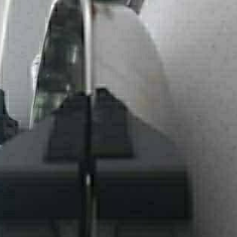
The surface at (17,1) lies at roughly 0.604 metres from the camera.
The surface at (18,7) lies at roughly 0.611 metres from the camera.
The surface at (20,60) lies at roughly 0.679 metres from the camera.
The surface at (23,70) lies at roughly 0.690 metres from the camera.
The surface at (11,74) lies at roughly 0.694 metres from the camera.
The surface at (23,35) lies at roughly 0.647 metres from the camera.
